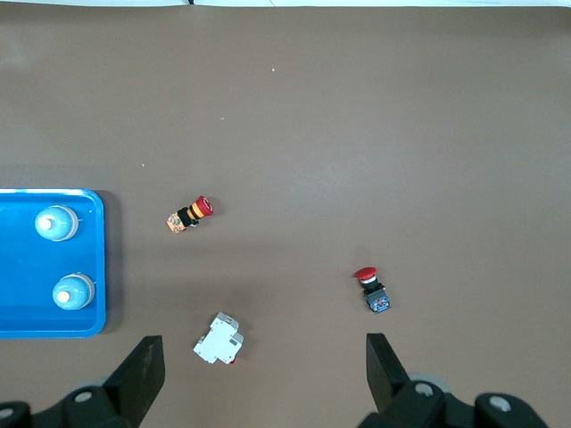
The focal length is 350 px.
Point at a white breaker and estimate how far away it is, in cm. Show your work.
Location: (219, 339)
Endpoints: (208, 362), (237, 321)
Span in pixels = √((237 − 208)² + (362 − 321)²) = 50 px
Actual span ≈ 8.5 cm
Distance = focal length × actual span / span in pixels = 350 × 8.5 / 50 = 59.5 cm
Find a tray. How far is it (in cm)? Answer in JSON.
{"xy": [18, 327], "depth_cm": 61.9}
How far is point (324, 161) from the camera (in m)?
0.633
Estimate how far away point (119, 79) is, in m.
0.621
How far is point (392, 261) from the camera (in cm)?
64.2
